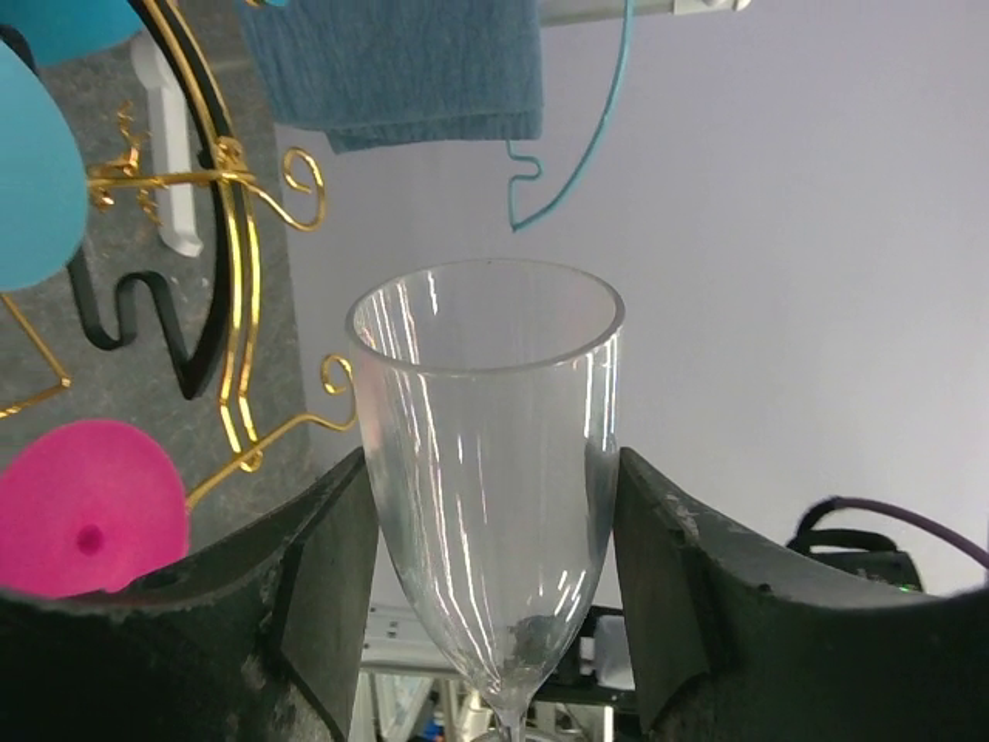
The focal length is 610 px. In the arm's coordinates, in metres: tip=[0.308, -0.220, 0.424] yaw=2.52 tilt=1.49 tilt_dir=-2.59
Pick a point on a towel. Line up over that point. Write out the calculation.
Towel: at (373, 73)
Going straight down, the gripper lands at: (50, 465)
Offset right in the image ~ 0.229 m
Offset up in the image ~ 0.351 m
Image right, in the arm's axes = (cos(yaw), sin(yaw)) = (cos(2.52), sin(2.52)) = (-0.813, 0.582)
Image up, in the arm's axes = (-sin(yaw), cos(yaw)) = (-0.582, -0.813)
Move = offset right * image right + offset up * image up = 0.229 * (-0.813, 0.582) + 0.351 * (-0.582, -0.813) = (-0.390, -0.152) m
Target = tip + move = (0.308, -0.220) + (-0.390, -0.152) = (-0.082, -0.372) m
Distance to move = sqrt((-0.390)**2 + (-0.152)**2) = 0.419 m
Lined up already (within 0.02 m)? 0.419 >= 0.02, so no
